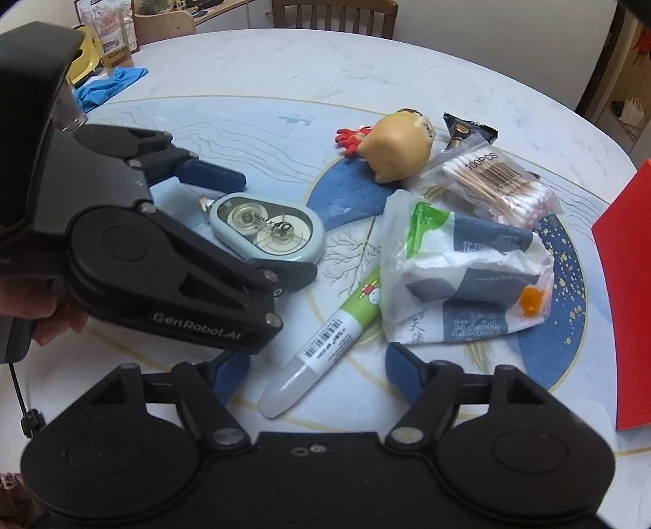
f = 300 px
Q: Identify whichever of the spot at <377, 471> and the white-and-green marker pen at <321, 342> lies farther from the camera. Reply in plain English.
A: Comparing the spot at <377, 471> with the white-and-green marker pen at <321, 342>, the object at greater depth is the white-and-green marker pen at <321, 342>.
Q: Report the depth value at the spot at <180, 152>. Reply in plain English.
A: The range from the camera to the spot at <180, 152> is 16.5 centimetres.
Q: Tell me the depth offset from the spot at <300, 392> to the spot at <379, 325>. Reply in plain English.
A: In this image, the spot at <379, 325> is behind the spot at <300, 392> by roughly 2.7 centimetres.
